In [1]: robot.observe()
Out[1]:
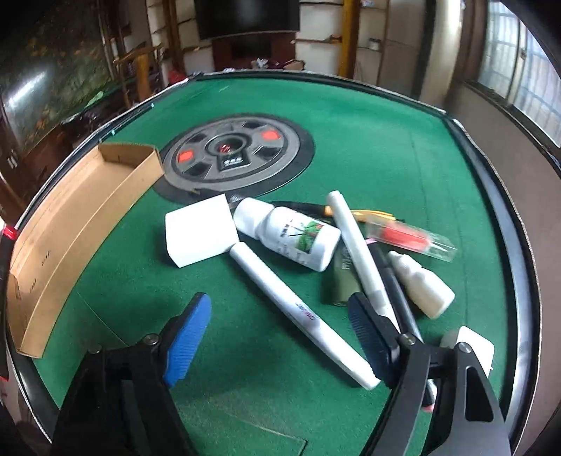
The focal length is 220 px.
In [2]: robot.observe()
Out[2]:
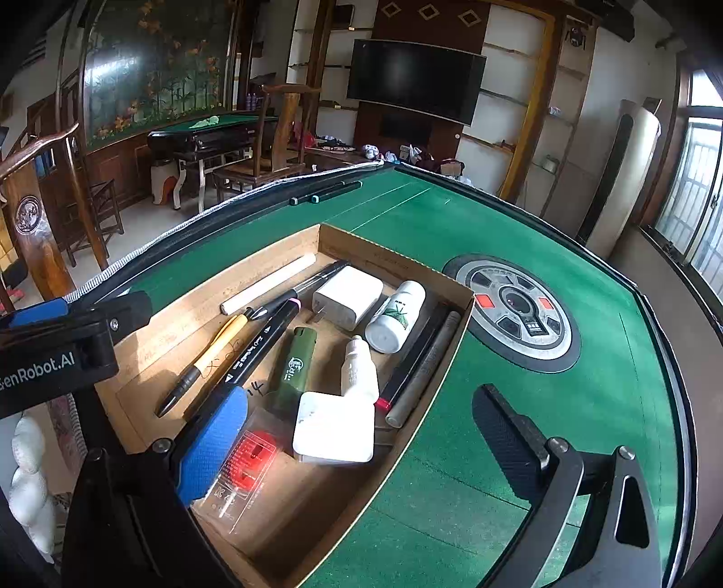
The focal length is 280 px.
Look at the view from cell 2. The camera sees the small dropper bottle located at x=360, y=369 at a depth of 20 cm.
